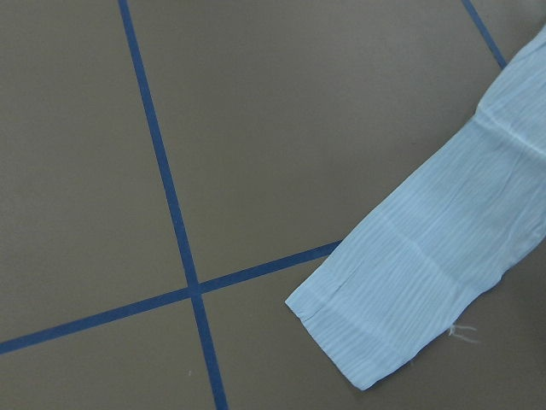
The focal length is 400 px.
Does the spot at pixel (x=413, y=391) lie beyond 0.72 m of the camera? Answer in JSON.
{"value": false}
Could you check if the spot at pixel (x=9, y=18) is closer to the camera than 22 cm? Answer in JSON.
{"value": false}
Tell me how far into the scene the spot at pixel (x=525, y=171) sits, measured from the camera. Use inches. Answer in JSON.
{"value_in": 16.4}
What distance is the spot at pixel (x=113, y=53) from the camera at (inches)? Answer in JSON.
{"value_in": 17.4}
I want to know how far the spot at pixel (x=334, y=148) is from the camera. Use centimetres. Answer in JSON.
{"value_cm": 41.7}
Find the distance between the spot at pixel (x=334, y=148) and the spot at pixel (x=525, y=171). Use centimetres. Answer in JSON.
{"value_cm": 20.2}
